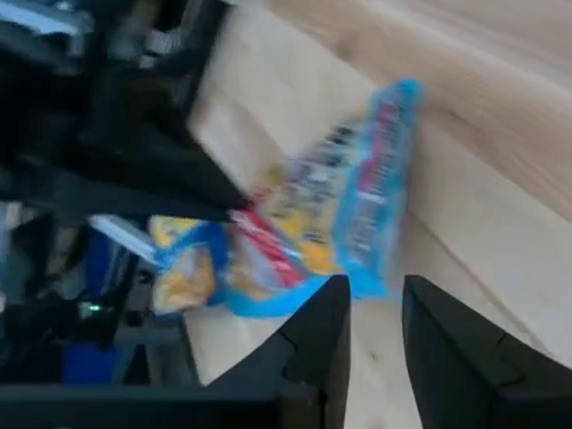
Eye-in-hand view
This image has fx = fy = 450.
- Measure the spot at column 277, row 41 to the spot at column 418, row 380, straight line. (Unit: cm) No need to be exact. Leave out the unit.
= 40
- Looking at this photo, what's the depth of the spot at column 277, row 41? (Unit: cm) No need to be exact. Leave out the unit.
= 43
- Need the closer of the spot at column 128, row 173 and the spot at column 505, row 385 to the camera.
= spot at column 505, row 385
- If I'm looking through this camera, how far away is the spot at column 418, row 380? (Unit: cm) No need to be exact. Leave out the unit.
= 9
